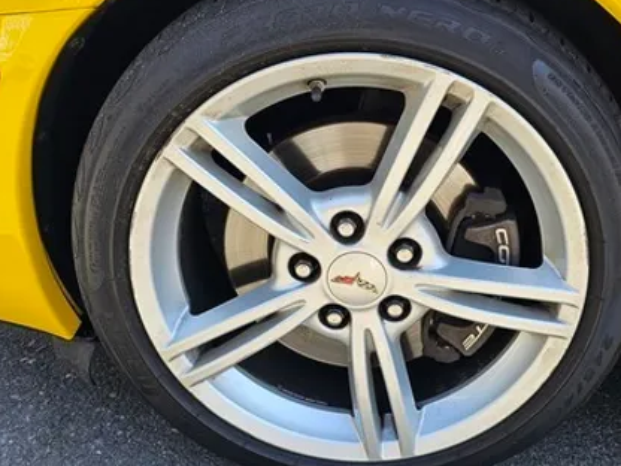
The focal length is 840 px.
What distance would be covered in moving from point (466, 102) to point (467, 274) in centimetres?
32

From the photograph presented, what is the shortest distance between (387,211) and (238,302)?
358 millimetres

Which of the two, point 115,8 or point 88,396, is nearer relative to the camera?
point 115,8

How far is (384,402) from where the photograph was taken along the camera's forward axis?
67.3 inches

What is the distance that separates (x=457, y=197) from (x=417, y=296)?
8.5 inches

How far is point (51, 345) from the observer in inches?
83.6

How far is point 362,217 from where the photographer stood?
4.90 ft

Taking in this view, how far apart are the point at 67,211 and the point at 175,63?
44cm

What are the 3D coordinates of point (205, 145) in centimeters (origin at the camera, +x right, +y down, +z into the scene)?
(-18, -15, 149)

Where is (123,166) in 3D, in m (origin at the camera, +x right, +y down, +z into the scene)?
(-0.32, -0.11, 1.46)

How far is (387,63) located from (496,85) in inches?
7.0

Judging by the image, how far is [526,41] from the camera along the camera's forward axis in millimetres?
1332

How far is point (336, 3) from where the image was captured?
4.43 ft

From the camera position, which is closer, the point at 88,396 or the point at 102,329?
the point at 102,329

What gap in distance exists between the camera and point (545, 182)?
139 centimetres

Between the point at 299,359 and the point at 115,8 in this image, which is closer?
the point at 115,8

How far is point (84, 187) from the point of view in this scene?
4.97 feet

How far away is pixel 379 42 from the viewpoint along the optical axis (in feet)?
4.41

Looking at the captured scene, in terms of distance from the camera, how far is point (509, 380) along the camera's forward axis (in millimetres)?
1561

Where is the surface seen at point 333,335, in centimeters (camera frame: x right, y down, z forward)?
(4, 20, 161)

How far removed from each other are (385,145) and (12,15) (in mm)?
675
